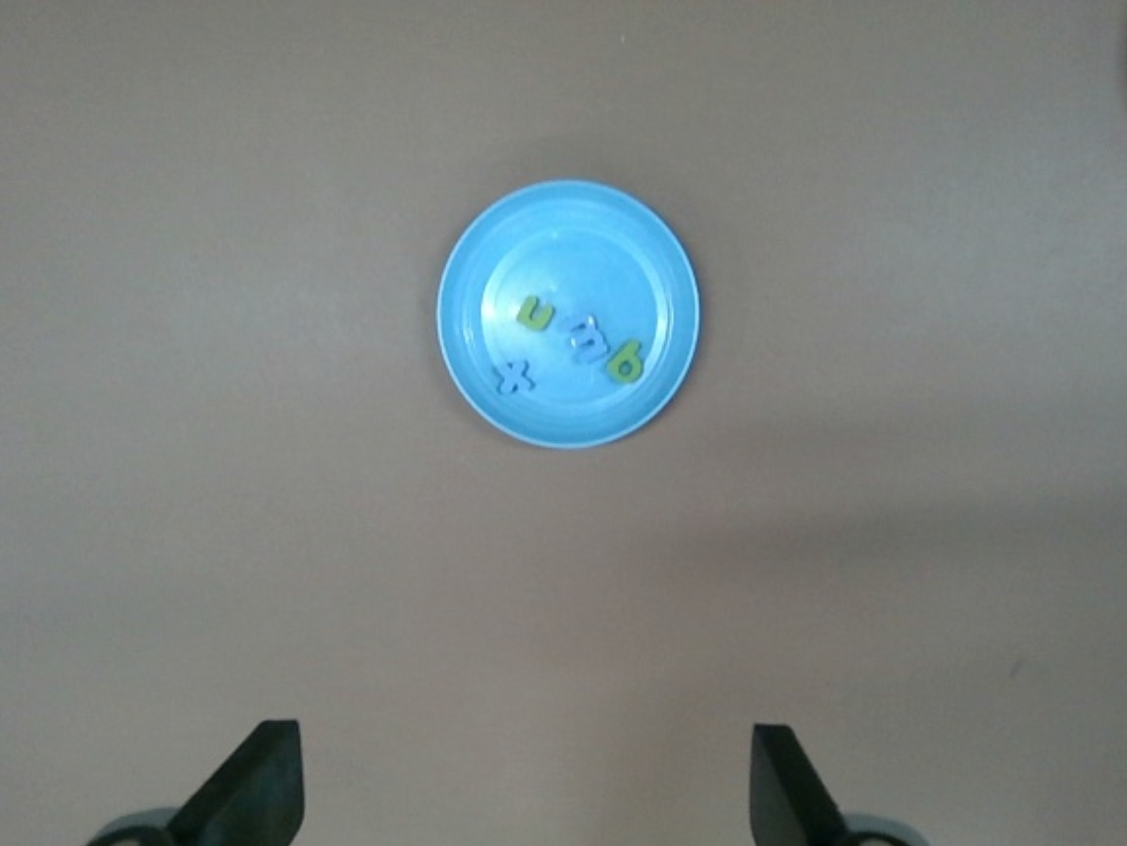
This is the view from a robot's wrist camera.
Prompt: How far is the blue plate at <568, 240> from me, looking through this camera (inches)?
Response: About 23.1 inches

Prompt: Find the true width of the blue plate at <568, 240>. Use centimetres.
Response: About 20.0 centimetres

